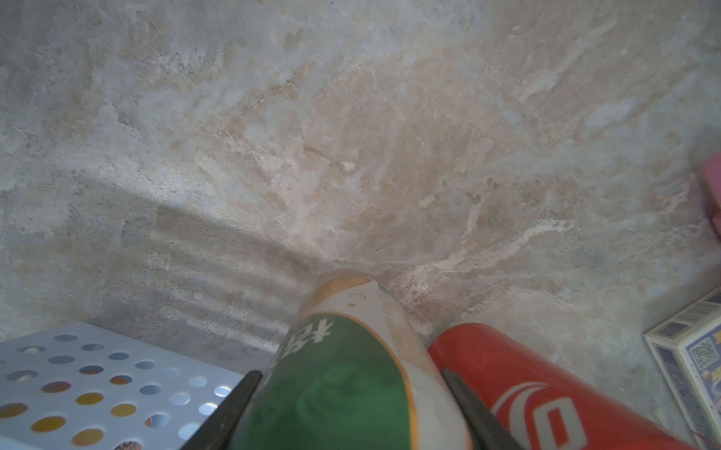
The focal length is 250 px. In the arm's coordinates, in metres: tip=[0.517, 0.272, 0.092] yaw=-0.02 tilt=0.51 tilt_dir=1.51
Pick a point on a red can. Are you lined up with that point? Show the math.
Red can: pixel (554, 413)
Where the gripper would land: (348, 326)
Offset right in the picture ≈ 0.066 m
Offset up in the picture ≈ -0.003 m
Picture right, in the arm's axes = (cos(yaw), sin(yaw)) = (cos(-0.02), sin(-0.02)) = (1.000, -0.020)
Picture up, in the arm's axes = (-sin(yaw), cos(yaw)) = (0.020, 1.000)
Move = offset right · picture right + offset up · picture up = 0.066 · (1.000, -0.020) + (-0.003) · (0.020, 1.000) = (0.066, -0.004) m
Goal = tip + move = (0.517, 0.272) + (0.066, -0.004) = (0.583, 0.268) m
Distance to move = √(0.066² + (-0.004)²) = 0.066 m
Lined up (within 0.02 m)? 0.066 ≥ 0.02, so no
